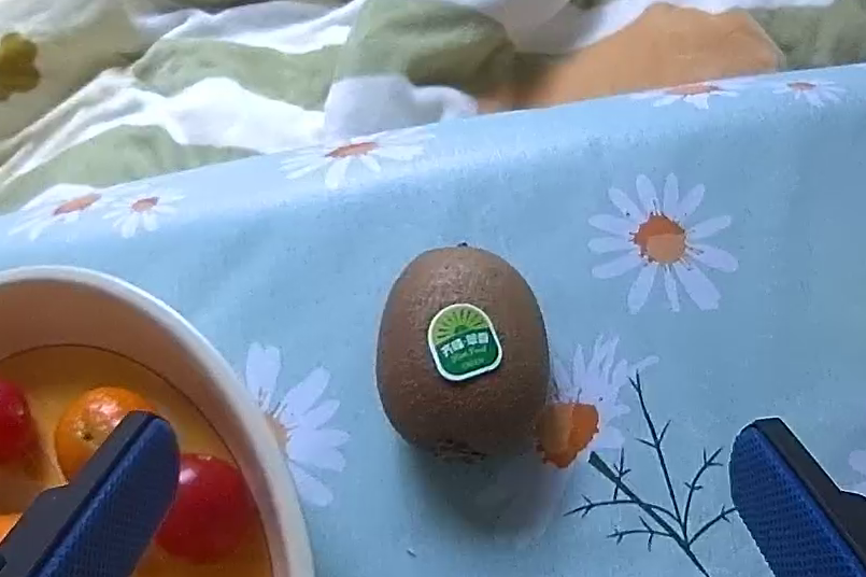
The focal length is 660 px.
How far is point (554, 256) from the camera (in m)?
0.226
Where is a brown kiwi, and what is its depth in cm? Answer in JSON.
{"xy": [471, 414], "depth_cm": 17.2}
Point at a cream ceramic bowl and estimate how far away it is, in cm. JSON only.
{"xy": [41, 307], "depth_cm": 19.5}
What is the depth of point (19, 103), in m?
0.504
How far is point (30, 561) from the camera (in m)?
0.065
